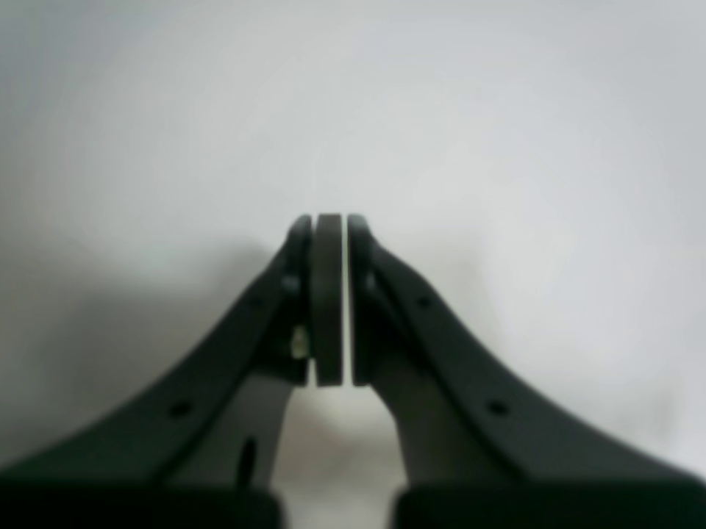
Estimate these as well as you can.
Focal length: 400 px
1. How far into the scene is the spot at pixel (526, 340), counting from the camera?
a: 171 millimeters
b: 324 millimeters
c: 91 millimeters
d: 612 millimeters
a
2. Check whether the distance from the camera to the spot at pixel (243, 202) exceeds 400 millimeters.
a: No
b: Yes
a
3. How far away from the viewer does the spot at pixel (597, 167) sit?
a: 46 millimeters
b: 117 millimeters
c: 188 millimeters
d: 73 millimeters
c
4. If I drew a straight line from the spot at pixel (362, 453) to the spot at pixel (526, 340), how long would it be?
a: 168 millimeters
b: 342 millimeters
c: 698 millimeters
d: 82 millimeters
d
5. Which has the larger depth value, the spot at pixel (635, 54) or the spot at pixel (298, 236)?
a: the spot at pixel (298, 236)
b: the spot at pixel (635, 54)
b
6. Depth estimate for the spot at pixel (120, 176), please.
a: 214 millimeters
b: 464 millimeters
a
